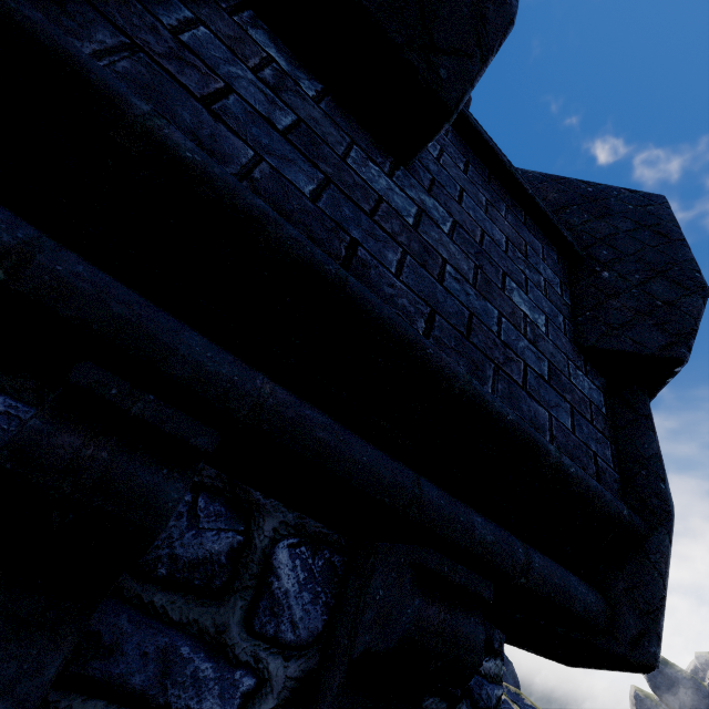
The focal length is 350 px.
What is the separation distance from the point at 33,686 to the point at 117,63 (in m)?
1.36

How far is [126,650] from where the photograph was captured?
871 millimetres

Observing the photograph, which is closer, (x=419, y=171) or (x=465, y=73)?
(x=465, y=73)

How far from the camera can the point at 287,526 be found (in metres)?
1.20

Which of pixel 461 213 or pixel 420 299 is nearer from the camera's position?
pixel 420 299

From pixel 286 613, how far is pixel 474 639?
0.57 m

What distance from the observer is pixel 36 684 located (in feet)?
2.27

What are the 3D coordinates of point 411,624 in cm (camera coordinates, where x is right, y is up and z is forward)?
(15, -72, 95)

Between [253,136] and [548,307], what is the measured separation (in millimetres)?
1692

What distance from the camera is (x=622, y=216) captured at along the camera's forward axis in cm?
269

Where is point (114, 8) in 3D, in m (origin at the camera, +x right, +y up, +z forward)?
(-0.62, 0.89, 0.91)

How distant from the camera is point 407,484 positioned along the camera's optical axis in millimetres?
1015

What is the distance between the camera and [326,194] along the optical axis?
1.15 metres

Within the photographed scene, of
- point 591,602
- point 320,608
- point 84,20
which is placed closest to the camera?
point 84,20

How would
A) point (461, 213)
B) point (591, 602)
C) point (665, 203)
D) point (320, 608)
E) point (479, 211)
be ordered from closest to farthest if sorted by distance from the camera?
point (320, 608) < point (591, 602) < point (461, 213) < point (479, 211) < point (665, 203)

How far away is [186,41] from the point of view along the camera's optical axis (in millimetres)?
1021

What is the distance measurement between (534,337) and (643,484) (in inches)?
34.5

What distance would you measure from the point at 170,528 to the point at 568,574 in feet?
4.70

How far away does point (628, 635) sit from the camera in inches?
53.9

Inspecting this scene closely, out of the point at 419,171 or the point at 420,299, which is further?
the point at 419,171

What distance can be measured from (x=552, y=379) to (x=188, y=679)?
172cm

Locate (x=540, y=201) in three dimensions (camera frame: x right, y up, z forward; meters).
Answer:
(1.18, 0.98, 2.25)

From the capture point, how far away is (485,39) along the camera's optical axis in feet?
4.64
